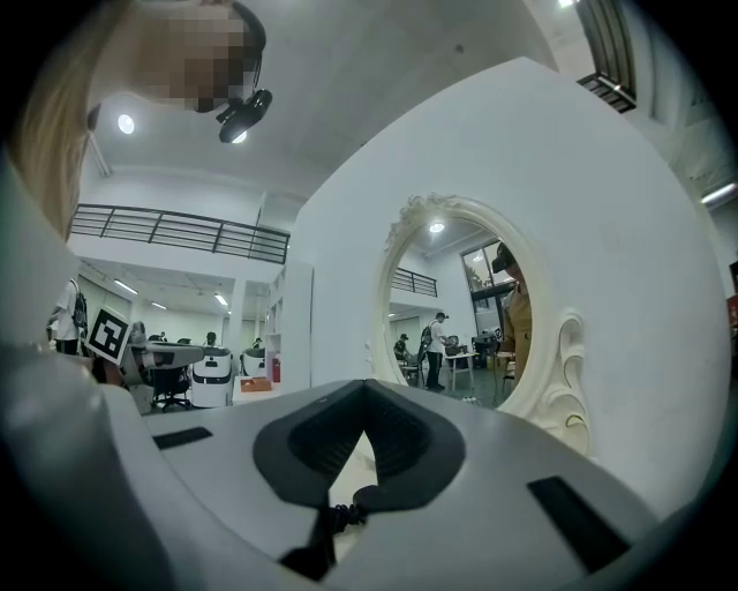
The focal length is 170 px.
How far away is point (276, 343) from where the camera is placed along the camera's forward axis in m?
1.720

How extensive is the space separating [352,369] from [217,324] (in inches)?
225.72

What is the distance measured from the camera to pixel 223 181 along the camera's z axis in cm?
351.9

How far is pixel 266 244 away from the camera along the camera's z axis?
12.158 feet

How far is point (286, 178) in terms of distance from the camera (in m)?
4.110

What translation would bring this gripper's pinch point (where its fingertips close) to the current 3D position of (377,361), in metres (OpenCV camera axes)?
(0.042, 0.190, 0.497)

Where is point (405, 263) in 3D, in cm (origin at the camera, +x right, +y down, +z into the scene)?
(13.8, -11.3, 62.9)

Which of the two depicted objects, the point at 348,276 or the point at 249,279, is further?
the point at 249,279

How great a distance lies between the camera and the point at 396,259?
628mm

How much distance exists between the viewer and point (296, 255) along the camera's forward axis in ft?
8.039

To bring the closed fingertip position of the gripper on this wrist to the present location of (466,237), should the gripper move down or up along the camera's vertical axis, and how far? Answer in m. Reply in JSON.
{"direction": "up", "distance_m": 0.212}

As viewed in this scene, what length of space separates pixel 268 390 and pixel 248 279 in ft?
8.850

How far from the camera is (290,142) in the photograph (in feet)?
10.999

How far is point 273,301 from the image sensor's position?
5.796 feet

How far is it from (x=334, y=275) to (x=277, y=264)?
307.9 cm

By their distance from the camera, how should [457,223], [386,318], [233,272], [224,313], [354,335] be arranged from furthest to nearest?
[224,313] > [233,272] > [354,335] > [386,318] > [457,223]

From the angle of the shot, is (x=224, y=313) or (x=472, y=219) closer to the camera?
(x=472, y=219)

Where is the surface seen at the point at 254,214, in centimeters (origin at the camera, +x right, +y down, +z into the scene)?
(-306.7, -216.9, 398.8)

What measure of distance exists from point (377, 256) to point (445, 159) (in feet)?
1.558

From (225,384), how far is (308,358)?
1.820 metres

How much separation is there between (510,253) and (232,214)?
5.452 m

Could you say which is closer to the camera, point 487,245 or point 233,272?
point 487,245

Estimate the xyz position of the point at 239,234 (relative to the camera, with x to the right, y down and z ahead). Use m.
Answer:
(-2.984, -1.381, 3.404)

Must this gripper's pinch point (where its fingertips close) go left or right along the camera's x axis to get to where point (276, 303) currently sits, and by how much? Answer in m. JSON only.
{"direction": "left", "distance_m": 0.917}

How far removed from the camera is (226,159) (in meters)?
3.145

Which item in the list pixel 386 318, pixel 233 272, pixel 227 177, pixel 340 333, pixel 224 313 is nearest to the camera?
pixel 386 318

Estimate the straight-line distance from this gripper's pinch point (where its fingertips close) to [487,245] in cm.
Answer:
43.7
